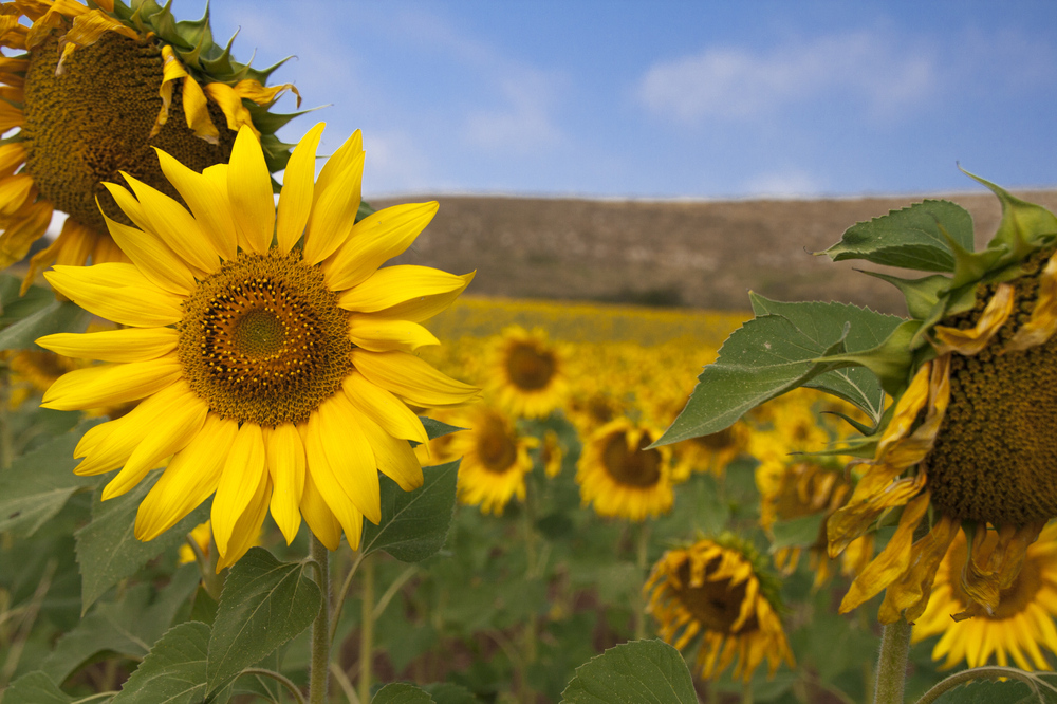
How wide does the yellow sunflower petal located at <111, 384> measure? A rough figure will do.

2 cm

How long is the yellow sunflower petal located at <111, 384> from one end to the other? A rough figure will do.

7 cm

What is the distance between the camera and the sunflower stem located at <319, 628>? A rough figure will do.

44 cm

How far is the green stalk located at <642, 574> from me, looking through this camera? A rough figure will do.

110 cm

For the large green leaf located at <785, 364> and the yellow sunflower petal located at <111, 384>, which is farther from the camera?

the yellow sunflower petal

